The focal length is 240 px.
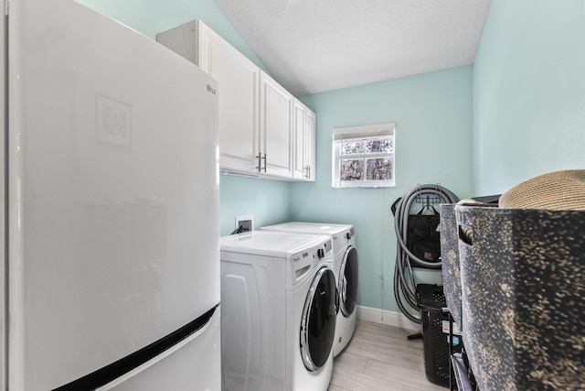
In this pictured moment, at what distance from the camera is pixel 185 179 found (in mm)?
773

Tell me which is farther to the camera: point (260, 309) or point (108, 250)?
point (260, 309)

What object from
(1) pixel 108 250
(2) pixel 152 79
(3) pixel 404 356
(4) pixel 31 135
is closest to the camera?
(4) pixel 31 135

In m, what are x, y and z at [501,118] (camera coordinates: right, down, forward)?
(1.13, -0.42, 1.31)

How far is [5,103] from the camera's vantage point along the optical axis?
0.45 m

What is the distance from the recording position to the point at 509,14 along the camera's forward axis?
1164 mm

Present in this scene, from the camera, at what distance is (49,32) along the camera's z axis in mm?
488

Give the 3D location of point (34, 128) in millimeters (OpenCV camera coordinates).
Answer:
(-500, -129, 469)

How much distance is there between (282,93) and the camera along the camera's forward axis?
211 cm

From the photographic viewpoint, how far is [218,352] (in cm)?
93

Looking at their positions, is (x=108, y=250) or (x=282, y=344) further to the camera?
(x=282, y=344)

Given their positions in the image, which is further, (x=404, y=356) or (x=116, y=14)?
(x=404, y=356)

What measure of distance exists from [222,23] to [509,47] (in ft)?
6.07

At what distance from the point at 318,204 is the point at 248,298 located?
1718mm

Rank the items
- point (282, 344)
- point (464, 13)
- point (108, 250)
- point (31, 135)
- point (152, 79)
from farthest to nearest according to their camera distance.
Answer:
point (464, 13)
point (282, 344)
point (152, 79)
point (108, 250)
point (31, 135)

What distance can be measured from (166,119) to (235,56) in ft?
3.54

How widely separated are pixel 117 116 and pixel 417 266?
102 inches

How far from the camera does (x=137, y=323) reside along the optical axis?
2.06ft

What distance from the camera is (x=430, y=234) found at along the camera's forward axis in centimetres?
225

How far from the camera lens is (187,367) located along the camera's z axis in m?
0.77

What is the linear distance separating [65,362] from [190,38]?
147 cm

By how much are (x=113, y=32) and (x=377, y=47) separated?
6.71ft

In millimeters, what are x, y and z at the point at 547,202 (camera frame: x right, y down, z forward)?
(344, 10, 327)
